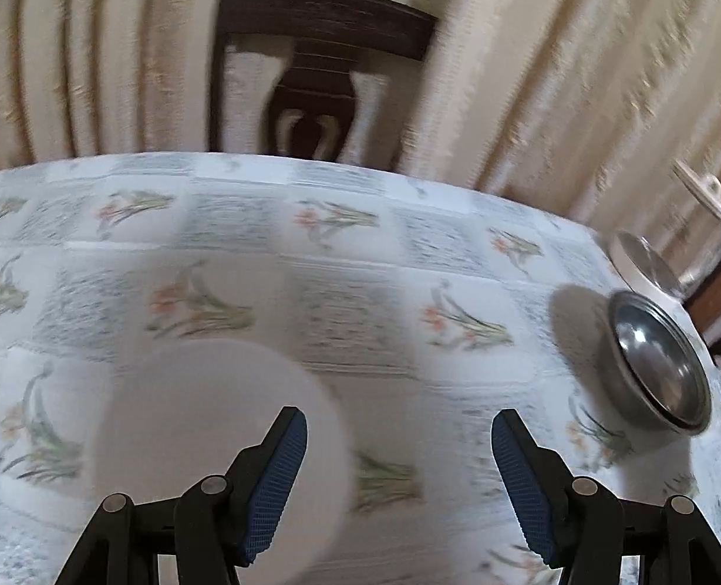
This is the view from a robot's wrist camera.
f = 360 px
Estimate depth: the surface at (278, 226).
1. 0.148 meters
2. 0.311 meters
Answer: 2
Which sits in front relative to the camera, the surface at (237, 486) or the surface at (221, 165)?
1. the surface at (221, 165)
2. the surface at (237, 486)
Answer: 2
What's the camera's distance to the surface at (337, 584)?
1. 0.090 meters
2. 0.058 meters
3. 0.138 meters
4. 0.213 meters
Answer: 3
Please compare the surface at (257, 405) and the surface at (619, 210) and say which is nearer to the camera.
1. the surface at (257, 405)
2. the surface at (619, 210)
Answer: 1
What's the distance to the surface at (148, 134) from the camera position?
1. 0.276 meters
2. 0.586 meters
3. 1.243 meters
4. 2.635 meters
Answer: 2
What's the spatial distance between the surface at (221, 165) and the surface at (278, 226)?
1. 0.056 meters
2. 0.015 meters
3. 0.029 meters
4. 0.108 meters
Answer: 4
Find the distance between the surface at (148, 134) and the surface at (237, 486).
1. 1.224 meters
2. 0.747 meters
3. 0.455 meters
Answer: 2
